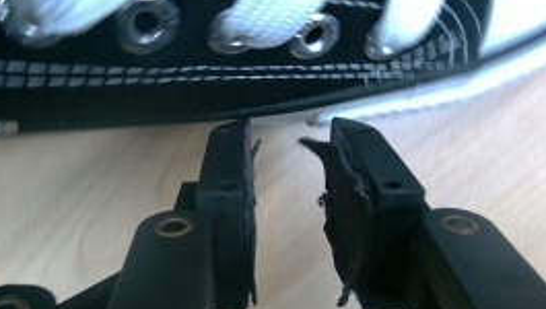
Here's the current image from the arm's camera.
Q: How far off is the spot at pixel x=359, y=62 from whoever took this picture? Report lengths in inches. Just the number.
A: 5.1
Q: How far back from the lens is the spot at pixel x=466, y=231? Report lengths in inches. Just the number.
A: 3.0
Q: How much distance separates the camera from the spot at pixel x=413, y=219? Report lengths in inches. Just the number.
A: 3.3
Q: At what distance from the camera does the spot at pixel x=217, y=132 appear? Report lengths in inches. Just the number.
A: 4.2
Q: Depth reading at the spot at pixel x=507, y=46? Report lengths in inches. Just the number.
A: 5.8
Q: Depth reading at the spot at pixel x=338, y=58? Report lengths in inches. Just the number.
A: 5.0
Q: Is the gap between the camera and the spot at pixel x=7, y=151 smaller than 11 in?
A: yes
